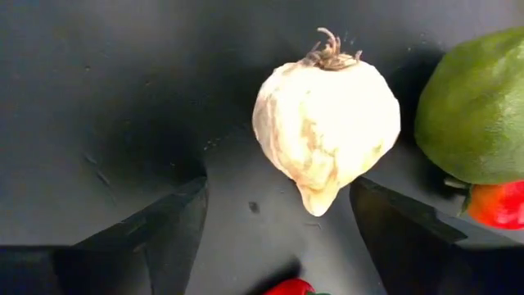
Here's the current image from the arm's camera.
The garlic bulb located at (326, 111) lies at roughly 7 cm from the camera.
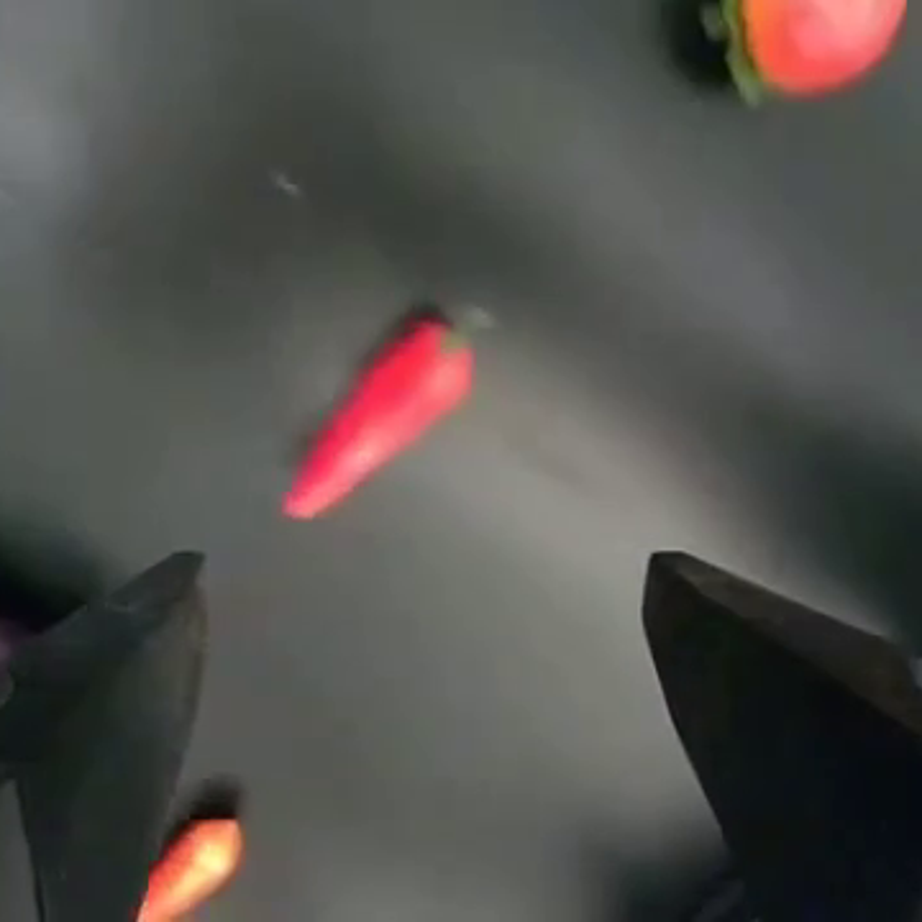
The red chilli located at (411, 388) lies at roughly 18 cm from the camera.
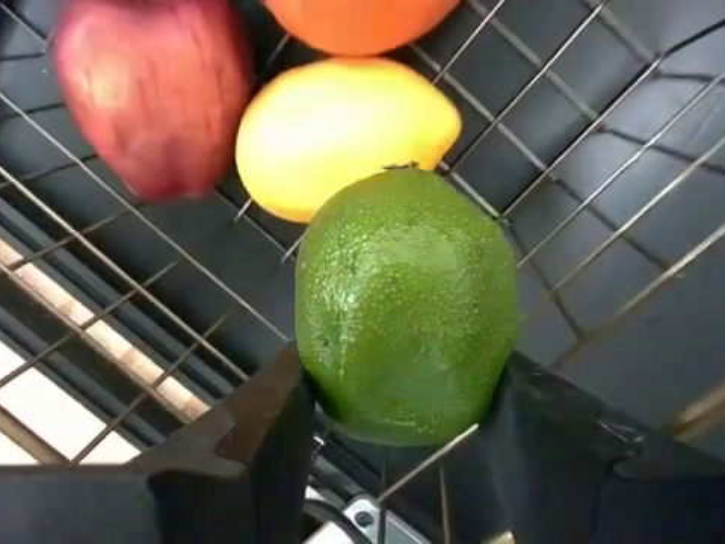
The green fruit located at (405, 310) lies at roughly 8 cm from the camera.
